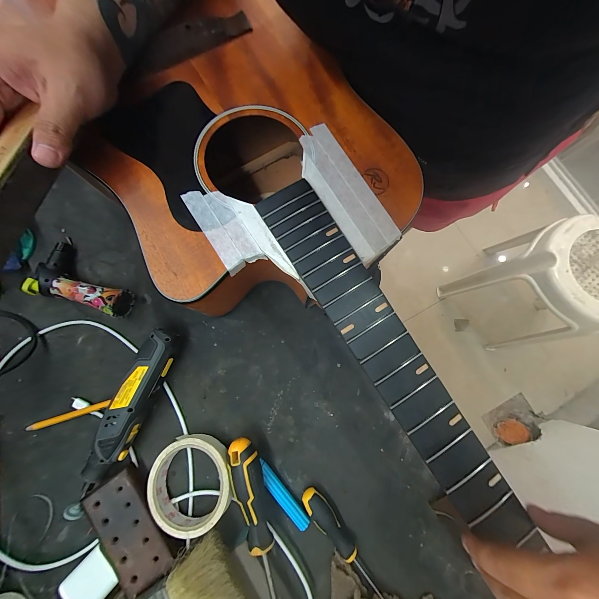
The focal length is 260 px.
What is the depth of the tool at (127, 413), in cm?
30.0
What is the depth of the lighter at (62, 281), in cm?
33.2
